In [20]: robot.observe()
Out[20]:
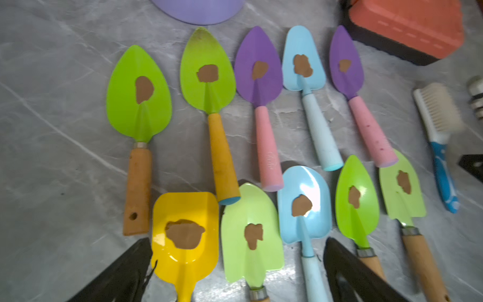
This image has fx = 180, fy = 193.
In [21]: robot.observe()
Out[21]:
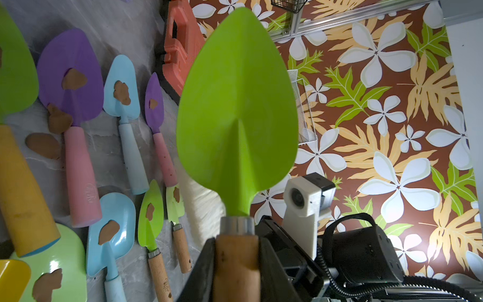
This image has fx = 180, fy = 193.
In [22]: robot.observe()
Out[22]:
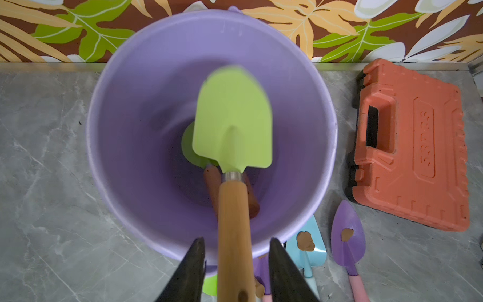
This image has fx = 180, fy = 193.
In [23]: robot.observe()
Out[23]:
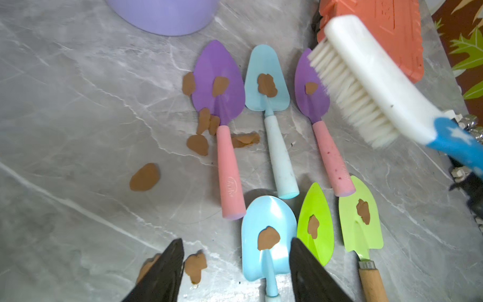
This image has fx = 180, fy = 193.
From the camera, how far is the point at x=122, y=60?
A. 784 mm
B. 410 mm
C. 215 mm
C
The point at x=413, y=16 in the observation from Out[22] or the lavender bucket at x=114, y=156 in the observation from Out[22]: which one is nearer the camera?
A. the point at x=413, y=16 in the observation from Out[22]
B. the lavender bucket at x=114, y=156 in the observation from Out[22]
B
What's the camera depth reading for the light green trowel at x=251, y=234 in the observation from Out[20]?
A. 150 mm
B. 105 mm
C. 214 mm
C
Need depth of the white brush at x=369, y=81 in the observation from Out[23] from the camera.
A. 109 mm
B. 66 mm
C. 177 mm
A
